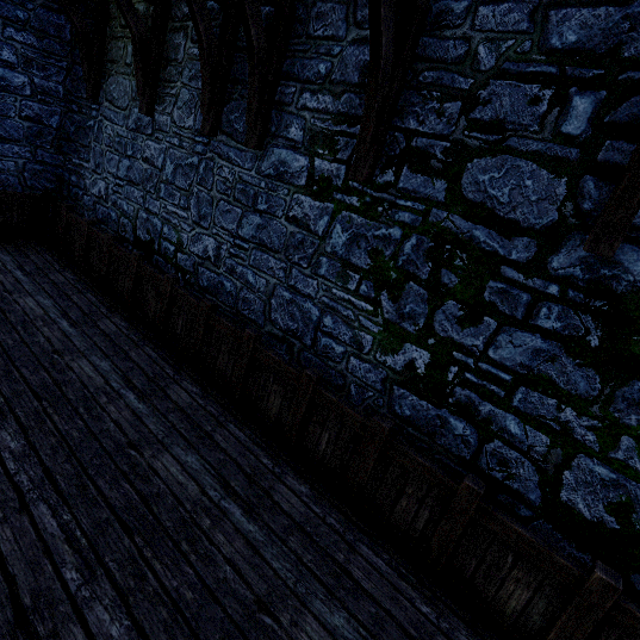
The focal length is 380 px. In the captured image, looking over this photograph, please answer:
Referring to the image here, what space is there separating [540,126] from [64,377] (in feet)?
18.4

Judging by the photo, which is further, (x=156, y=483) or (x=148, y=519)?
(x=156, y=483)

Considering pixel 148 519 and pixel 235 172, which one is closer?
pixel 148 519

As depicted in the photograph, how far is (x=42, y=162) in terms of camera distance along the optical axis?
25.3 feet

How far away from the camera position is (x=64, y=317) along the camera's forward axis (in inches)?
228

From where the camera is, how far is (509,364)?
11.3 feet

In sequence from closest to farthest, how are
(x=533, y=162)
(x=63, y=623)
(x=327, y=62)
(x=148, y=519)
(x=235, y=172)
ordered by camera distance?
(x=63, y=623) → (x=533, y=162) → (x=148, y=519) → (x=327, y=62) → (x=235, y=172)

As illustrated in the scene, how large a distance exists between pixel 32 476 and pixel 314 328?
3.04 meters

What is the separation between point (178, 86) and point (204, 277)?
2992 mm

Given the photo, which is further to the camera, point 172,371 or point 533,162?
point 172,371

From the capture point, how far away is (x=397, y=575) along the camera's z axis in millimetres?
3651

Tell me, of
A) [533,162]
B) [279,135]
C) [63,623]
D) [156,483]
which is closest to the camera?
[63,623]

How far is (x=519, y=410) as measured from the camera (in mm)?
3444

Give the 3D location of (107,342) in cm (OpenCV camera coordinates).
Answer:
(-311, 32, 554)

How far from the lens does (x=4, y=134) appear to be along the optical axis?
706 cm

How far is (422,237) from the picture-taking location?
3.75 meters

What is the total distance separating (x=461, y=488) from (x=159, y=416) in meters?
3.32

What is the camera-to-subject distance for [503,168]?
3263mm

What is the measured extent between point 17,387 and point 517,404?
516 cm

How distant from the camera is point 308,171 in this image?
4446 mm

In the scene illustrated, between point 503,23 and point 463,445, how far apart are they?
3768 mm

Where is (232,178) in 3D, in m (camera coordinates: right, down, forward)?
(-1.22, -1.99, 5.19)

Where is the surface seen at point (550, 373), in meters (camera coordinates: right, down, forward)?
(1.92, 0.44, 3.27)
